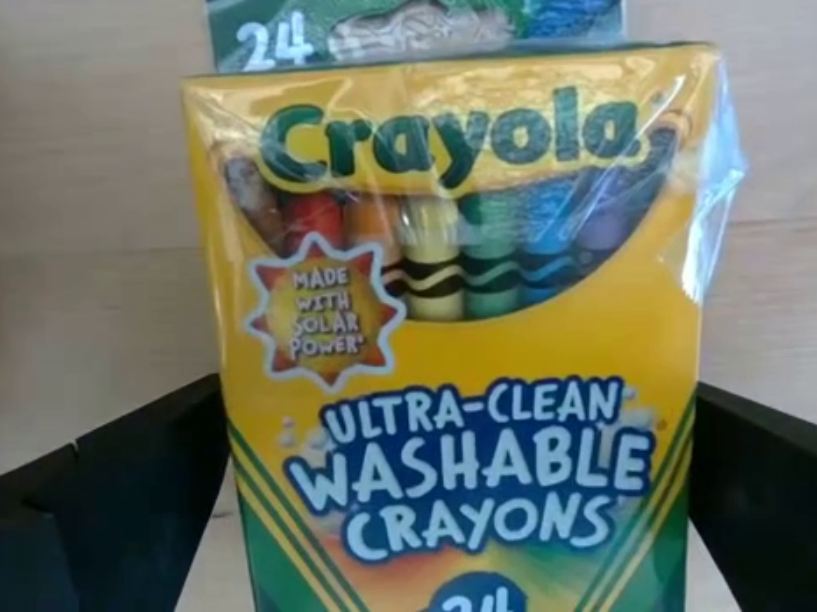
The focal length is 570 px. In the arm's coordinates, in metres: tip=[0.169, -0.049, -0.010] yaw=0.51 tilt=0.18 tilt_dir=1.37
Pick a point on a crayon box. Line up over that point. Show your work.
Crayon box: pixel (461, 314)
Where the gripper would land: (431, 400)
Error right in the picture: about -0.002 m
Error up in the picture: about 0.024 m
Picture right, in the arm's axes = (cos(yaw), sin(yaw)) = (cos(0.51), sin(0.51)) = (0.873, 0.488)
Picture up, in the arm's axes = (-sin(yaw), cos(yaw)) = (-0.488, 0.873)
Move = error right * picture right + error up * picture up = -0.002 * (0.873, 0.488) + 0.024 * (-0.488, 0.873) = (-0.013, 0.020) m
Target = tip + move = (0.169, -0.049) + (-0.013, 0.020) = (0.156, -0.029) m
Length of the move = sqrt((-0.013)^2 + 0.020^2) = 0.024 m
Lined up to begin with (within 0.02 m)? 0.024 >= 0.02, so no
